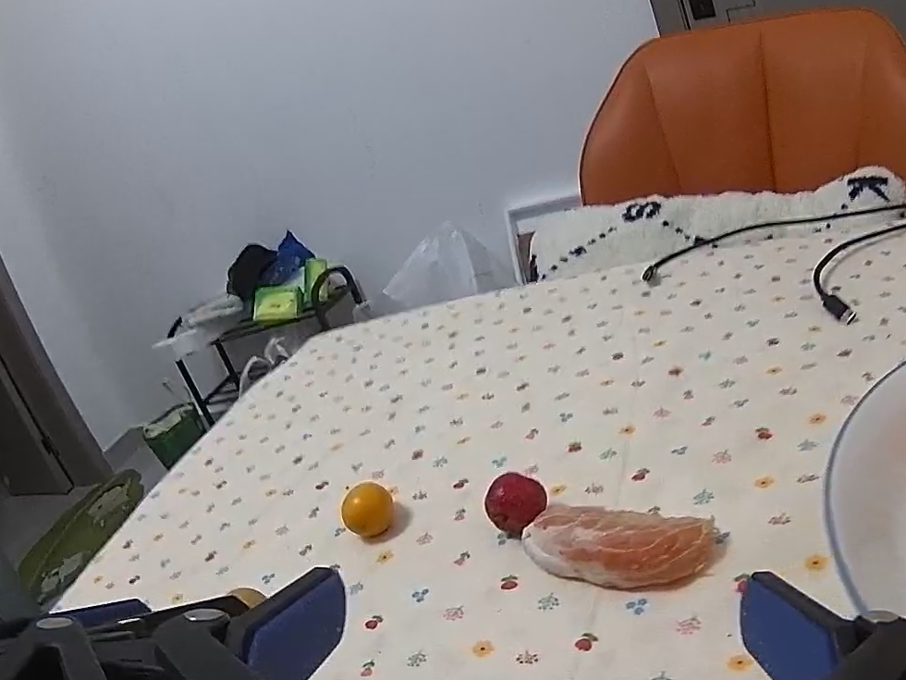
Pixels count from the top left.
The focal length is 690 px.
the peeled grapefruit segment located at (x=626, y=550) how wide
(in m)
0.027 meters
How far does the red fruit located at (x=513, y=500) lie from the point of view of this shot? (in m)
0.273 meters
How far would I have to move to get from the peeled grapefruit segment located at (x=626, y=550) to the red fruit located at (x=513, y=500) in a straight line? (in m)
0.061 meters
